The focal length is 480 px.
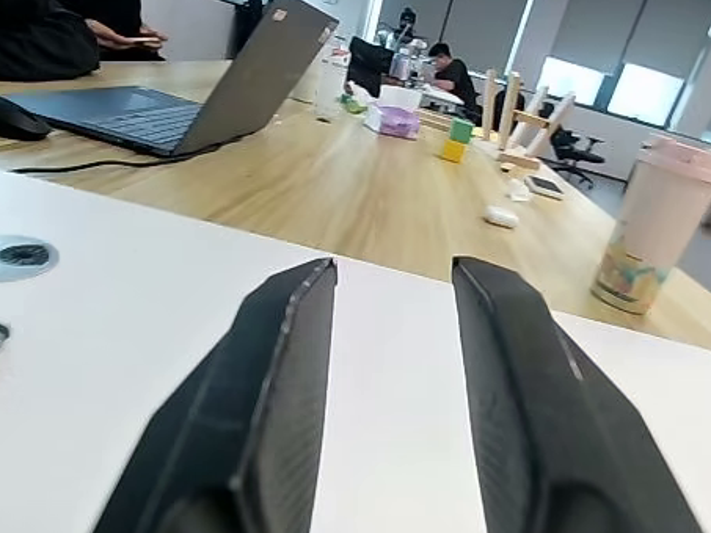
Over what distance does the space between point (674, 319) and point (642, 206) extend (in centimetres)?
15.8

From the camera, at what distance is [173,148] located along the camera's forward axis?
610 millimetres

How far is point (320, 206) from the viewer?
0.583m

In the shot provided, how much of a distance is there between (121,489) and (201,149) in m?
0.657

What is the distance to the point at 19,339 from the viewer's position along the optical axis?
0.252 meters

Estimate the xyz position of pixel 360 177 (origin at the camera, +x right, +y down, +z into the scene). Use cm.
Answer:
(0.8, -14.4, 76.8)

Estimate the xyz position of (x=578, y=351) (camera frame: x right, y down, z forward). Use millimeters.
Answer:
(31, 12, 65)

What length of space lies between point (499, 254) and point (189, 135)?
409mm

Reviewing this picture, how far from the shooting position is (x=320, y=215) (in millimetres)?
554

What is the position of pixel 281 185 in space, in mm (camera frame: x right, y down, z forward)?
(-94, -104, 614)

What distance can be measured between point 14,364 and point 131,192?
28.4 centimetres

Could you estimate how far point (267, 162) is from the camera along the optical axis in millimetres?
696

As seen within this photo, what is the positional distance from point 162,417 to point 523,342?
0.049 metres

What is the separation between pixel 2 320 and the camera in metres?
0.262

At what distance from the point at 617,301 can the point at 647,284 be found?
0.118 feet

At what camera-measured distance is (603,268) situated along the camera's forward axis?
0.508 m

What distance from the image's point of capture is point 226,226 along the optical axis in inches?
18.41

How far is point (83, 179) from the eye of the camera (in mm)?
485
